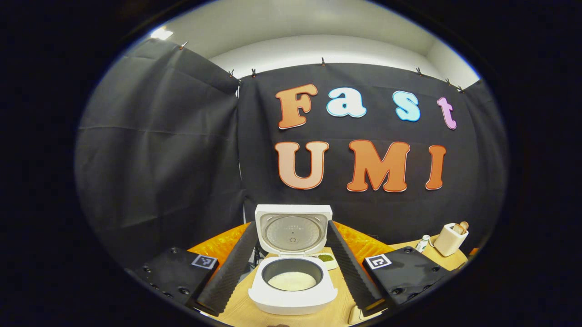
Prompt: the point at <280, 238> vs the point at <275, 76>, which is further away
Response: The point at <275, 76>.

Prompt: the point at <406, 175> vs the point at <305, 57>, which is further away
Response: The point at <305, 57>.

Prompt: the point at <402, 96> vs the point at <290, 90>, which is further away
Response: The point at <290, 90>.

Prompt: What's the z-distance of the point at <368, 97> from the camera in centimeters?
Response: ~70.0 centimeters.

